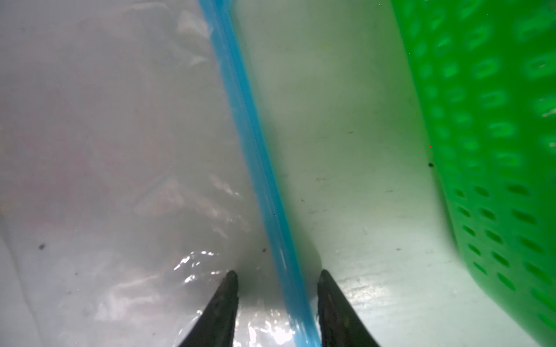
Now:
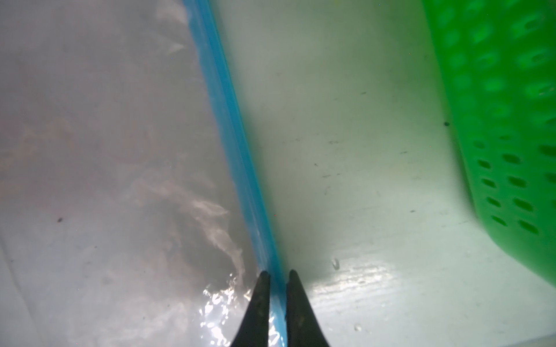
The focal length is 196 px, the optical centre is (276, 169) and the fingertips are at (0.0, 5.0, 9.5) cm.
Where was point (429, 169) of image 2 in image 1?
[414, 208]
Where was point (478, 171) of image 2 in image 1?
[460, 214]
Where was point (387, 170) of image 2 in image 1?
[373, 208]
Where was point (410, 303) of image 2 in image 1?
[396, 343]
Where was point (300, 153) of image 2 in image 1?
[287, 188]
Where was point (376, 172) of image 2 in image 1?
[362, 209]
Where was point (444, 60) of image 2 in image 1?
[427, 106]
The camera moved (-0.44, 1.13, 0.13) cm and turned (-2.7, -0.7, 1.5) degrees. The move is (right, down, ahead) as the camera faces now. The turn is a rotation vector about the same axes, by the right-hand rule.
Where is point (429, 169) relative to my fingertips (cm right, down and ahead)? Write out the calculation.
In image 1: (414, 208)
Lens distortion: small, but non-square pixels can throw off triangulation
Depth by eye ≈ 9.2 cm
Right of the camera = (x - centre x) × depth / focal length = (429 - 276) × 9.2 / 196 = 7.2 cm
Down from the camera = (y - centre y) × depth / focal length = (169 - 169) × 9.2 / 196 = 0.0 cm
Offset = (right, down, depth) - fingertips = (7.2, 0.0, 9.2) - (0.0, 5.0, 9.5) = (7.2, -5.0, -0.3) cm
Between the fingers? no
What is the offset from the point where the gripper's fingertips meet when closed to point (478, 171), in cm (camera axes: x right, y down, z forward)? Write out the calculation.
In image 1: (460, 214)
Lens distortion: small
Without the rotation = (460, 214) rotated by (2.7, 0.7, -1.5) degrees = (464, 200)
Disparity in y = 200 - 171 = 29 px
Pixels from centre = 200 - 169 = 31 px
Depth = (focal length × move down - pixels from centre × move ahead) / disparity = (196 × 1.13 - 31 × 0.13) / 29 = (221.48 - 4.03) / 29 = 217.45 / 29 = 7.5 cm
Right of the camera = (x - centre x) × depth / focal length = (478 - 276) × 7.5 / 196 = 7.7 cm
Down from the camera = (y - centre y) × depth / focal length = (171 - 169) × 7.5 / 196 = 0.1 cm
Offset = (right, down, depth) - fingertips = (7.7, 0.1, 7.5) - (0.0, 5.0, 9.5) = (7.7, -4.9, -2.0) cm
Between the fingers? no
